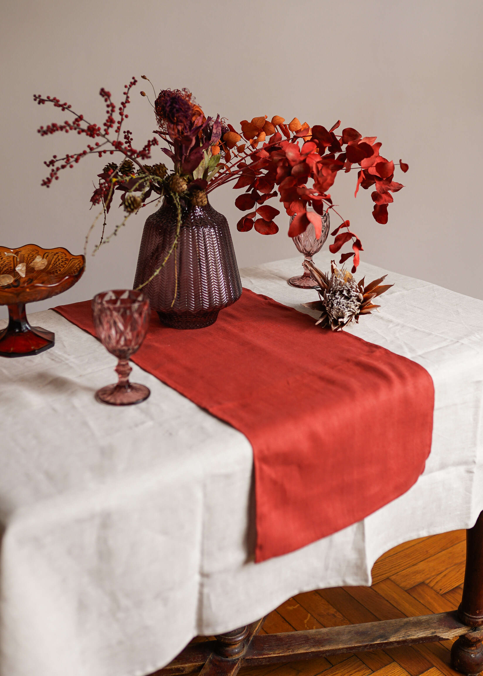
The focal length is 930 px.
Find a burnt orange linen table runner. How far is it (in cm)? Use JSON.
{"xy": [298, 413], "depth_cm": 129.1}
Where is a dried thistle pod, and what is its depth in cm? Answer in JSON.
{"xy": [342, 296], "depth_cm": 156.4}
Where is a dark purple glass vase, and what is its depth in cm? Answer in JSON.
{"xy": [188, 265], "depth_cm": 148.1}
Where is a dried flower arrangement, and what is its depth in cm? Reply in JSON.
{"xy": [228, 161], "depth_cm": 159.1}
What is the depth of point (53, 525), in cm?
112.5
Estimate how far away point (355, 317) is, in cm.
156.4
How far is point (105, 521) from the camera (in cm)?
115.2
